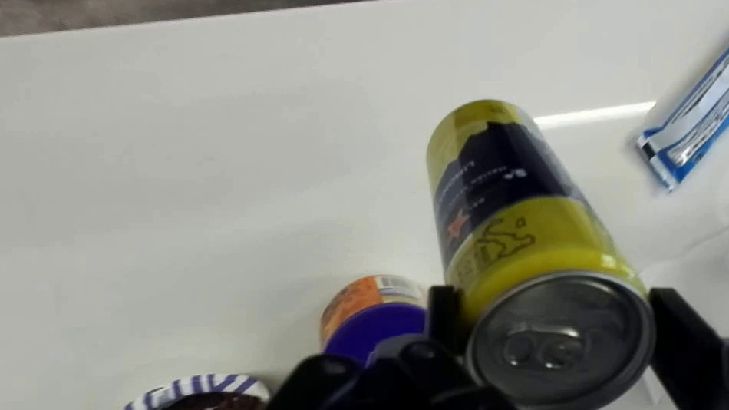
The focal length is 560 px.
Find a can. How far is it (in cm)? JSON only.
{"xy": [552, 308], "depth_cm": 14.9}
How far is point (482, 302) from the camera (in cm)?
14.9
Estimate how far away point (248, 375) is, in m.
0.395
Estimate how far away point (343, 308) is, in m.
0.358
